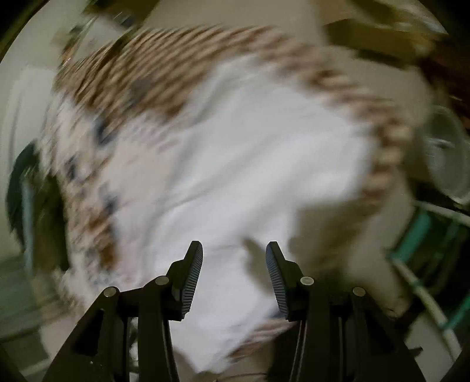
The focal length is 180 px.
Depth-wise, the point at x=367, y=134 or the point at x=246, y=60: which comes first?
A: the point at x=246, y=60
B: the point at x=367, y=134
B
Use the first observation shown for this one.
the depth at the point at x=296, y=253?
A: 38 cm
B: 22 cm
B
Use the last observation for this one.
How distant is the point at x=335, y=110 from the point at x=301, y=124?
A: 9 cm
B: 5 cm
B
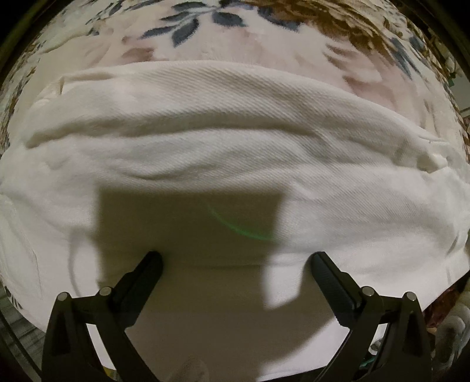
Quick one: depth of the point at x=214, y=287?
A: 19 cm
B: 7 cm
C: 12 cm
C
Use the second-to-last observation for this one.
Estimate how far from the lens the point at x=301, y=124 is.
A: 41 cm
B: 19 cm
B
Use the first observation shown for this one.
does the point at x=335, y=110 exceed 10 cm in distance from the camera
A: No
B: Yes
B
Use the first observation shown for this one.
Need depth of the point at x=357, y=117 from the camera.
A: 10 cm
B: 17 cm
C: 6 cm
B
